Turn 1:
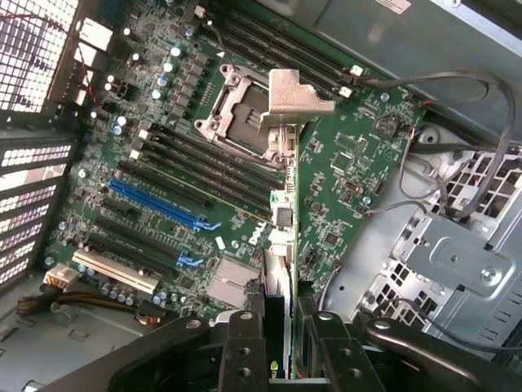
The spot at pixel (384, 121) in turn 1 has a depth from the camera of 12 inches.
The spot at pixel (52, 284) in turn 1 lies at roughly 12 inches from the camera.
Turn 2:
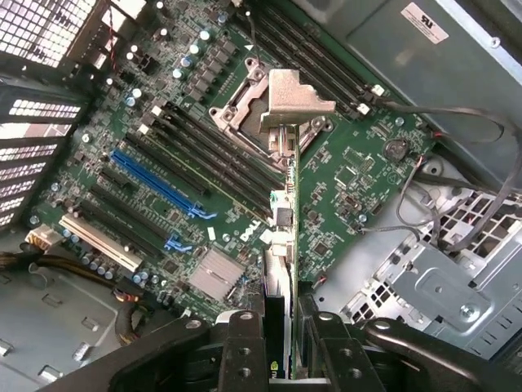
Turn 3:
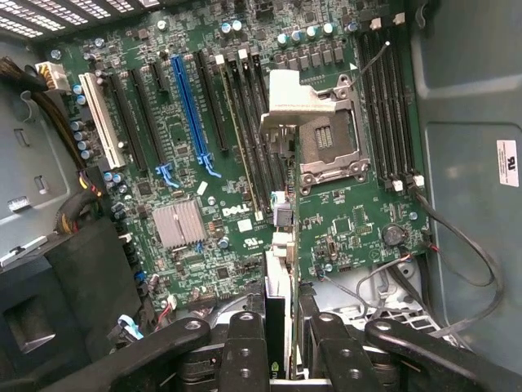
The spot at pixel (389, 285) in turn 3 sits 14 inches from the camera.
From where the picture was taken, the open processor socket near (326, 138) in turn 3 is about 12 inches away.
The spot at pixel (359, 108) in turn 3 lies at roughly 12 inches from the camera.
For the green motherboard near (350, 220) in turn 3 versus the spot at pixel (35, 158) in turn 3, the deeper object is the green motherboard near (350, 220) in turn 3.
